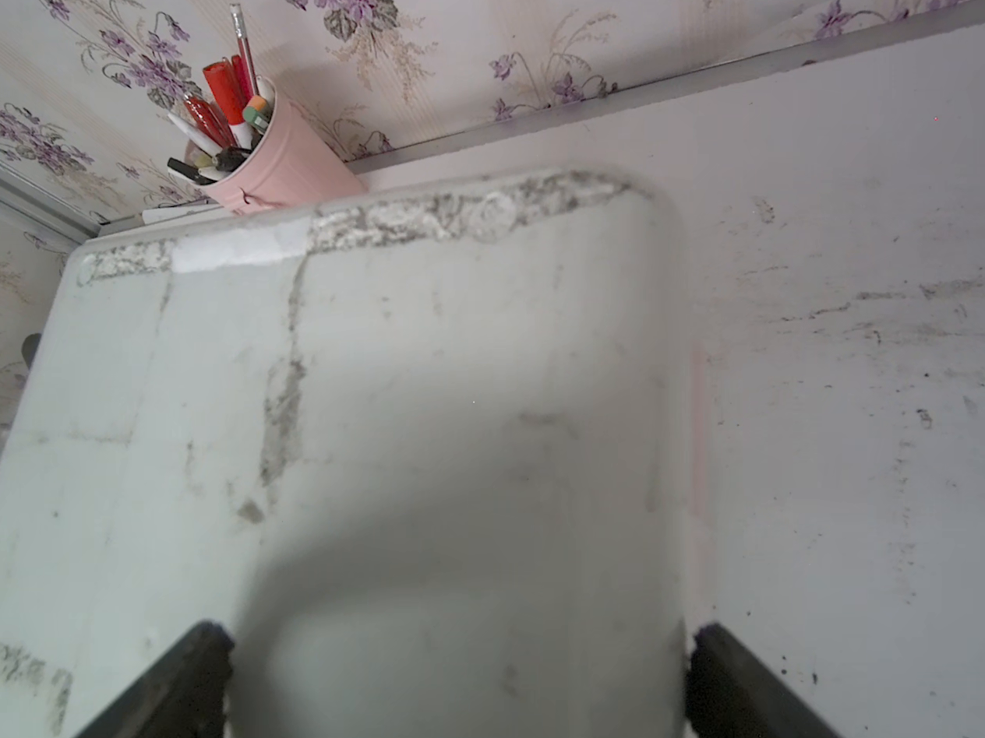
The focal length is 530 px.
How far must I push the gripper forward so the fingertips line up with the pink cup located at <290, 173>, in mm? 337
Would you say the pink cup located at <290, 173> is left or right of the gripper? left
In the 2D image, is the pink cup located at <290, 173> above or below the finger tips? above
